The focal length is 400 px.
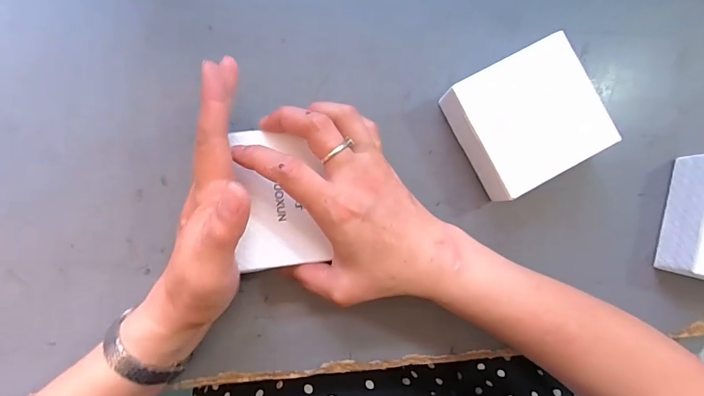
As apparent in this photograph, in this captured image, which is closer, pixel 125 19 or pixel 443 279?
pixel 443 279

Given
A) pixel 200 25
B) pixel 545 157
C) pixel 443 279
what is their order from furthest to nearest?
1. pixel 200 25
2. pixel 545 157
3. pixel 443 279

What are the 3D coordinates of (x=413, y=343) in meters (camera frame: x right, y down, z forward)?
(0.048, 0.113, 0.308)

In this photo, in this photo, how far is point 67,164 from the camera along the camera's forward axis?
295 millimetres

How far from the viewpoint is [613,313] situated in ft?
0.83

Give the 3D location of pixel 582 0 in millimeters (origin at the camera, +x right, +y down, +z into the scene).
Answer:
(183, -157, 316)

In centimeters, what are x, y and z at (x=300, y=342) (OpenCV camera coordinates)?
(-3.9, 10.9, 29.9)

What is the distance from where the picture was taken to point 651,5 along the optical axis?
323 millimetres

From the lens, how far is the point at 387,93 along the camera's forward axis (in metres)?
0.31

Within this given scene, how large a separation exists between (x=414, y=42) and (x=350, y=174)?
13.9 centimetres

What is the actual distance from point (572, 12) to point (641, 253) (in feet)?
0.66

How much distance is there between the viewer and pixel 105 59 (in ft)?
0.98

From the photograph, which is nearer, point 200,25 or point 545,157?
point 545,157

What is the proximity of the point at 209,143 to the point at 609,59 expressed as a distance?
314mm

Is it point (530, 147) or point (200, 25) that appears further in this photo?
point (200, 25)

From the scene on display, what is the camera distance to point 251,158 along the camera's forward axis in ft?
0.78

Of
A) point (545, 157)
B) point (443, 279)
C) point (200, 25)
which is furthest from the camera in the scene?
point (200, 25)

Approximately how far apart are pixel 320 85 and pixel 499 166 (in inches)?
5.86

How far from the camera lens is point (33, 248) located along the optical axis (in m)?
0.29

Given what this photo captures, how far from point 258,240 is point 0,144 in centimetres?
21.1

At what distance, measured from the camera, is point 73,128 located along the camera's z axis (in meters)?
0.30

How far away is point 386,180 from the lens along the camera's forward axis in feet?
0.82

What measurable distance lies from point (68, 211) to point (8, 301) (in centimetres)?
7.5
